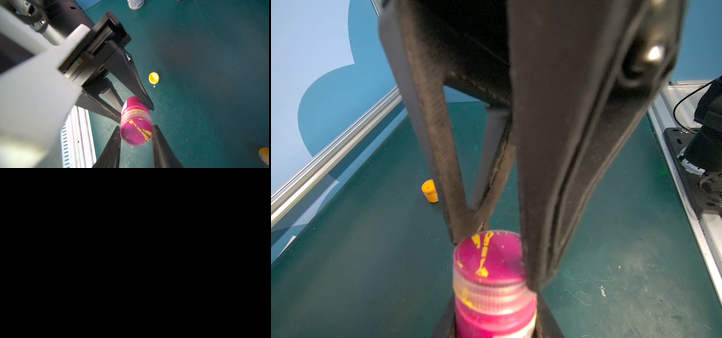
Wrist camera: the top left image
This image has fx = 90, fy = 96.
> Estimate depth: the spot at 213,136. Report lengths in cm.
25.4 cm
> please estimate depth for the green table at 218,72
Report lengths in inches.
11.3 in
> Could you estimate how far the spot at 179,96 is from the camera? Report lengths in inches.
11.7 in
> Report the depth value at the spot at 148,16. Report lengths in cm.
39.9 cm
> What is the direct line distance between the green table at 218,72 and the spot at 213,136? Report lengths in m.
0.172 m
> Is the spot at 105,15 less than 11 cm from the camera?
Yes
